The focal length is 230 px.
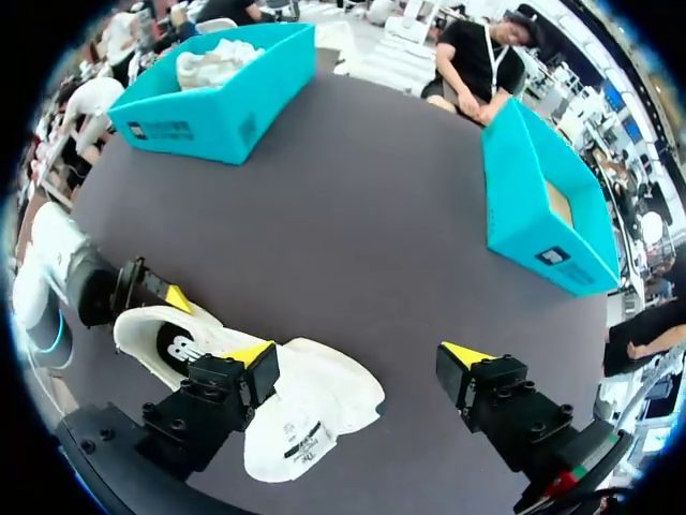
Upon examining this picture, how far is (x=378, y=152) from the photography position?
1.101 ft

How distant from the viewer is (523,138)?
250 mm

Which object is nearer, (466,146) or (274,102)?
(274,102)

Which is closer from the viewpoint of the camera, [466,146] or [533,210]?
[533,210]

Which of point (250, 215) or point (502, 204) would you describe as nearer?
point (250, 215)

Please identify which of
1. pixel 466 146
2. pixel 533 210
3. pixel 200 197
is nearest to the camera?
pixel 533 210

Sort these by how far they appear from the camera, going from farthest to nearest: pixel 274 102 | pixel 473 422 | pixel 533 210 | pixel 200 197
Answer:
pixel 274 102 > pixel 200 197 > pixel 533 210 > pixel 473 422

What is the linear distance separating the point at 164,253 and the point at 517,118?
24.30 inches

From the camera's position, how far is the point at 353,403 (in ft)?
0.609

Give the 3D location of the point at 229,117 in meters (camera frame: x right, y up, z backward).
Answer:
(-0.163, 0.185, -0.206)

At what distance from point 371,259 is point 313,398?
181 mm

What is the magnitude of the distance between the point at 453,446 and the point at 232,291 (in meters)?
0.390

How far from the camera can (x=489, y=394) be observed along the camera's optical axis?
0.203 feet

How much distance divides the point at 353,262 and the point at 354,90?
0.376m

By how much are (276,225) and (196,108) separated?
20.2cm

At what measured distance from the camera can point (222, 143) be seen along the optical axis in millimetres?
245

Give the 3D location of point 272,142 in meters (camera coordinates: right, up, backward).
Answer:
(-0.140, 0.198, -0.310)

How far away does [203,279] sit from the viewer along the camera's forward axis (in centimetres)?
24.5

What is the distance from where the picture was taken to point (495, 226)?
313mm

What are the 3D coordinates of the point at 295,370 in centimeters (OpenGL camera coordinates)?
(-5.6, -9.4, -17.7)

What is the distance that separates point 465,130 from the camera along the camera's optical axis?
0.404m

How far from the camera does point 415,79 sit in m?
1.696

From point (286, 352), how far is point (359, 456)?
0.189m
